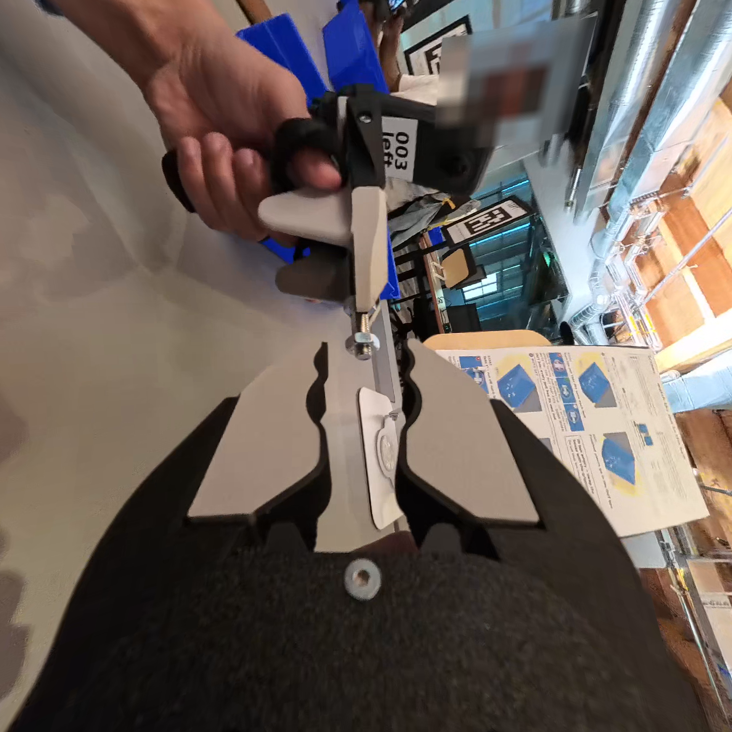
How far off is pixel (292, 273) from whoever took this picture?
[1] 183 millimetres
[2] 300 millimetres
Answer:
[1]
What depth does the camera see pixel (18, 612) at?
[1] 132 millimetres
[2] 50 millimetres
[3] 81 millimetres
[4] 215 millimetres
Answer:
[1]
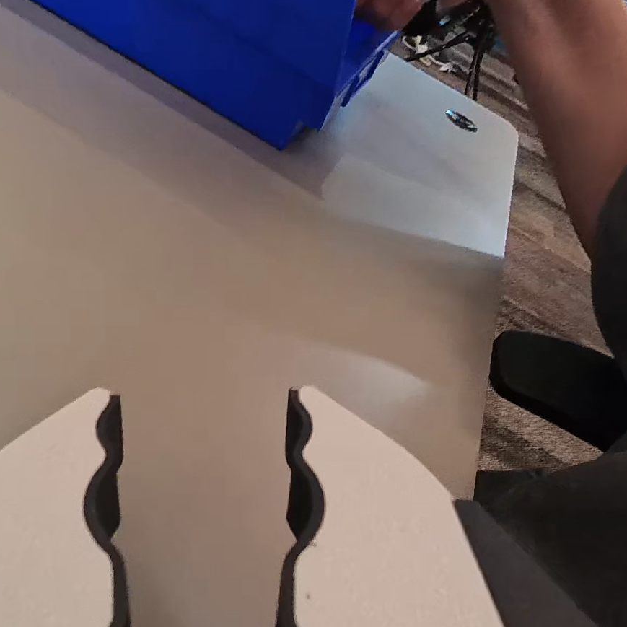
How far off is pixel (178, 338) from whoever took this picture?
[1] 438 millimetres
[2] 168 millimetres
[3] 271 millimetres
Answer:
[3]
What depth does the camera see pixel (186, 60) at?
[1] 430 millimetres
[2] 892 millimetres
Answer:
[1]
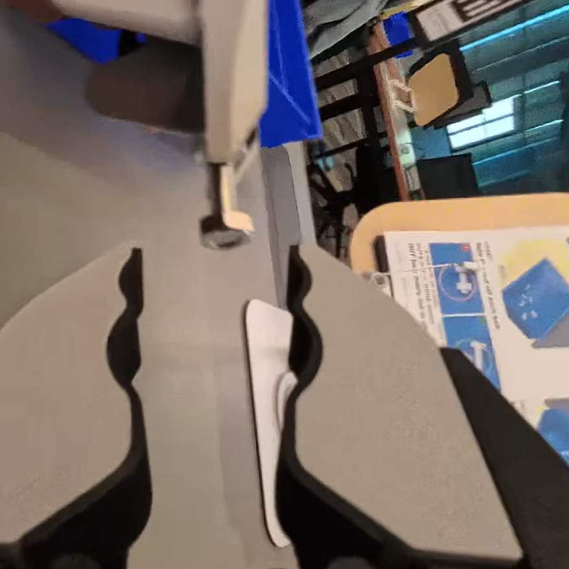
How far off is pixel (47, 258) from whoever took this picture?
[1] 277 millimetres
[2] 492 millimetres
Answer:
[1]
What depth does the camera see pixel (251, 450) at?
[1] 292 millimetres
[2] 457 millimetres
Answer:
[2]
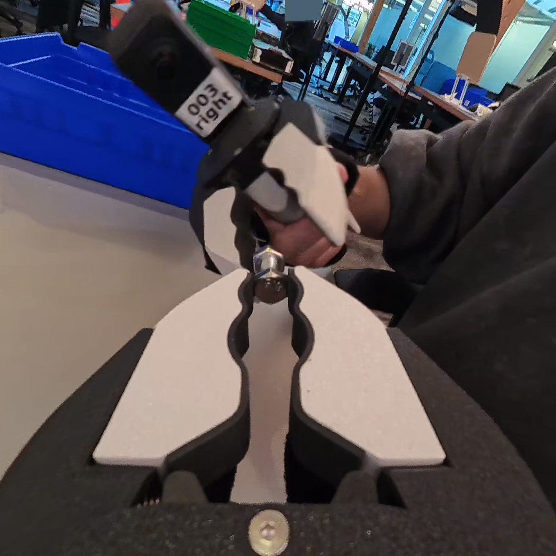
How far off is pixel (185, 42) from whoever took this picture?
[1] 424 millimetres
[2] 200 millimetres
[3] 95 millimetres
Answer:
[2]
What depth does the camera see pixel (357, 157) at?
[1] 16715 millimetres
[2] 3673 millimetres
[3] 7835 millimetres
Answer:
[2]
